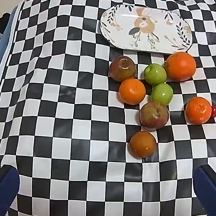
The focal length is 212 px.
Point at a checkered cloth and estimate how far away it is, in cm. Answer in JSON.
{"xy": [70, 145], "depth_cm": 41.1}
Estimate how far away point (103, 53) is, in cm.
51.8
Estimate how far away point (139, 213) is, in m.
0.379
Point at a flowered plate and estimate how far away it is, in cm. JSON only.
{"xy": [115, 30], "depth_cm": 55.0}
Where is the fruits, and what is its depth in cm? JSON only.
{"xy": [154, 115], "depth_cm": 42.9}
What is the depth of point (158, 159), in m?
0.431
